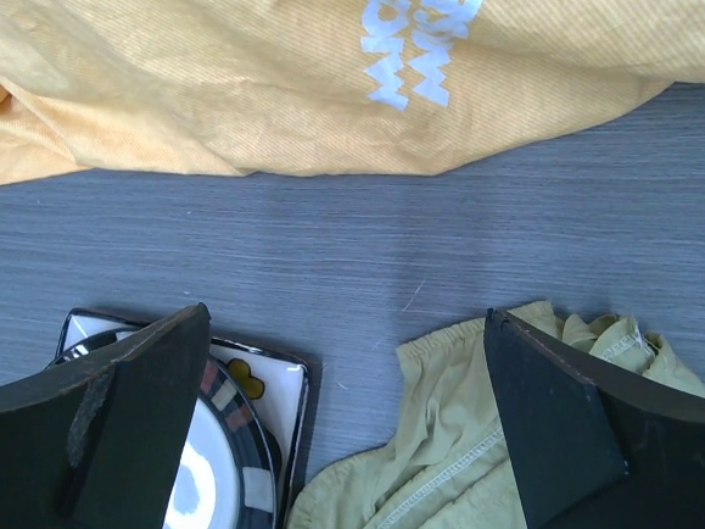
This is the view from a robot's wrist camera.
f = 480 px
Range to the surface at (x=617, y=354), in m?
About 0.262 metres
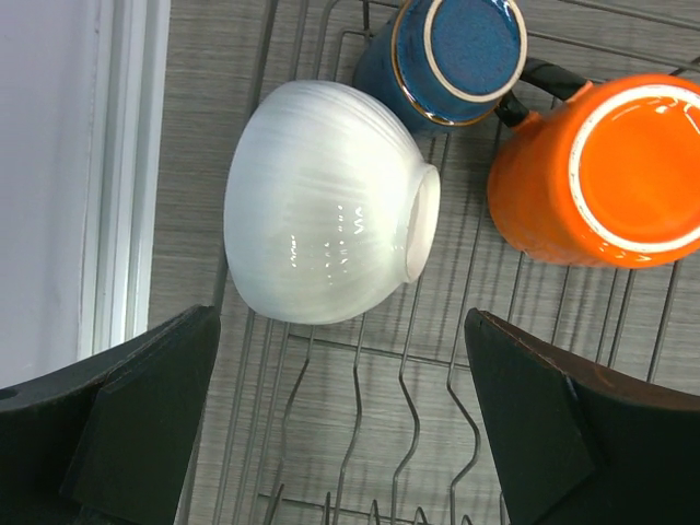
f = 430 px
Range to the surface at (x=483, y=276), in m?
About 0.289 metres
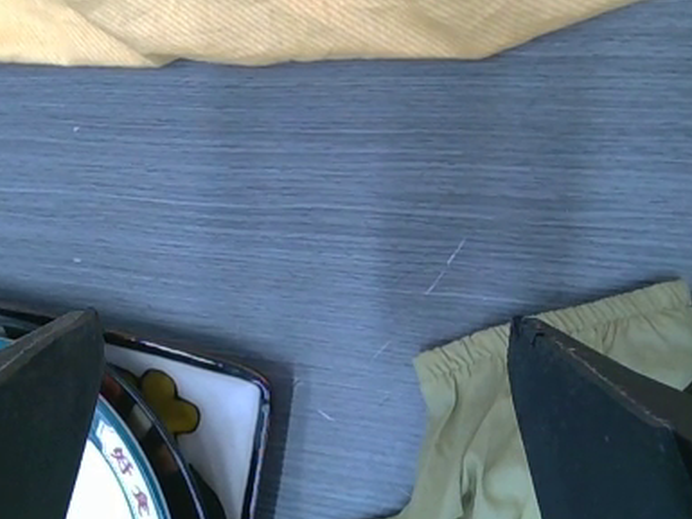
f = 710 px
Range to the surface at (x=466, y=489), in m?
About 0.245 metres
